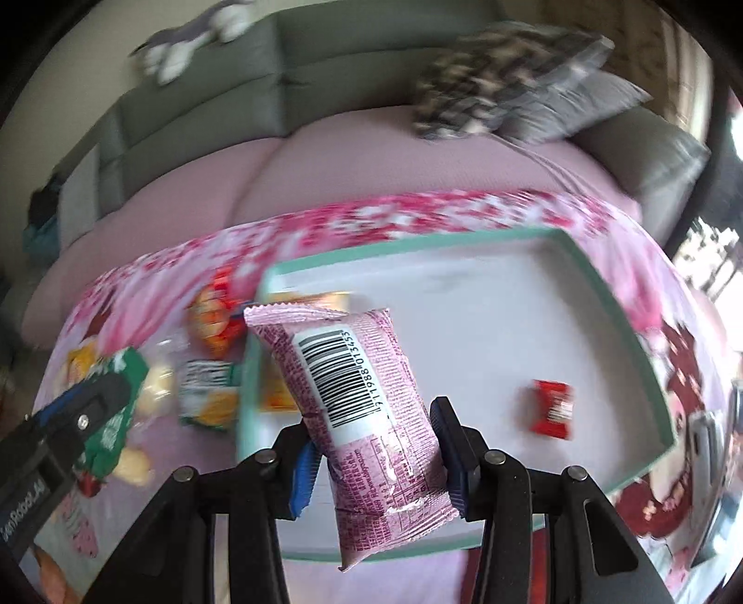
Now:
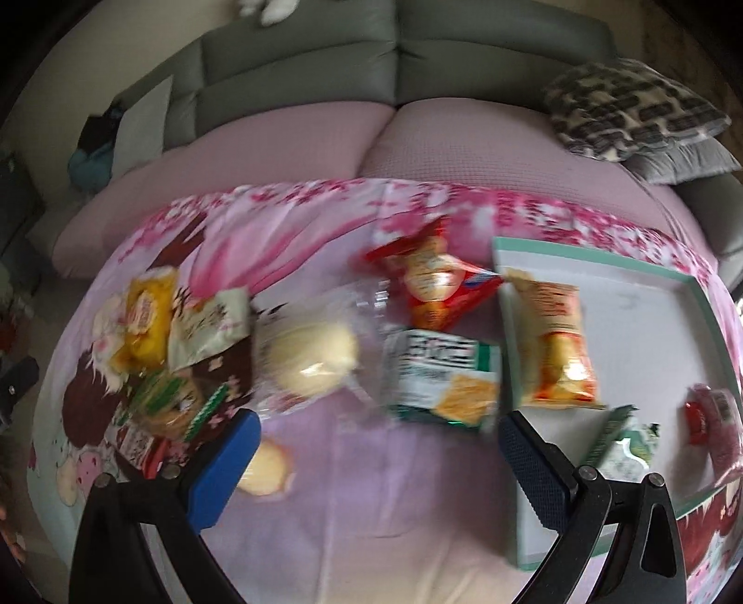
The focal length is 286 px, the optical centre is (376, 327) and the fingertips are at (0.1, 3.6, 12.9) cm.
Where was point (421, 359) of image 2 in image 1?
[193, 383]
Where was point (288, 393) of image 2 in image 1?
[139, 415]
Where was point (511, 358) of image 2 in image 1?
[250, 375]
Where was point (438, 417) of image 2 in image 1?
[202, 423]
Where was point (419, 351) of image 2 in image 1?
[191, 377]
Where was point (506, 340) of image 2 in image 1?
[248, 360]
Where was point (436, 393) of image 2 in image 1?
[200, 405]
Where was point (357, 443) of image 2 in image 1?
[178, 446]
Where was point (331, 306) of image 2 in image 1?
[156, 352]
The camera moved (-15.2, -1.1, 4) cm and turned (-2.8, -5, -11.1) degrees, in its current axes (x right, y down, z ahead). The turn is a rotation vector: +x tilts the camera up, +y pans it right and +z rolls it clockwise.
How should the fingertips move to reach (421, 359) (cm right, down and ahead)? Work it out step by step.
Same point in image 1: (193, 383)
Lens distortion: too large to triangulate
Estimated depth ≈ 15.7 cm
Right of the camera = (x − centre x) × depth ÷ focal length = (421 − 376) × 15.7 ÷ 286 = 2.5 cm
Down from the camera = (y − centre y) × depth ÷ focal length = (359 − 327) × 15.7 ÷ 286 = 1.8 cm
Offset = (right, down, depth) − fingertips = (2.5, 1.8, 15.7) − (0.1, 3.6, 12.9) = (2.4, -1.8, 2.8) cm
Between the fingers? no
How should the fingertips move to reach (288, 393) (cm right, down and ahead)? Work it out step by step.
Same point in image 1: (139, 415)
Lens distortion: too large to triangulate
Estimated depth ≈ 15.5 cm
Right of the camera ≈ -5.0 cm
Down from the camera ≈ 3.7 cm
Offset = (right, down, depth) − fingertips = (-5.0, 3.7, 15.5) − (0.1, 3.6, 12.9) = (-5.1, 0.1, 2.6) cm
Between the fingers? no
